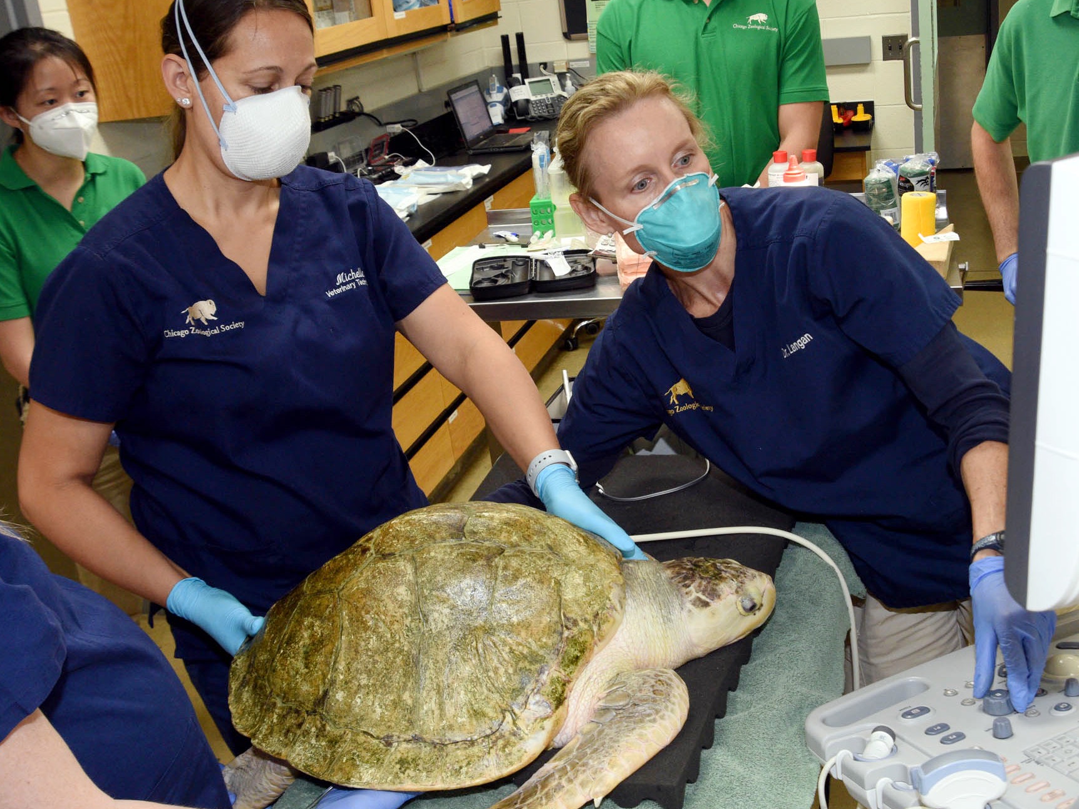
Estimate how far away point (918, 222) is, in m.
2.467
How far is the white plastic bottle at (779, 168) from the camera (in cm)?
263.7
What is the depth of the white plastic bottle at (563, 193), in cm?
300.2
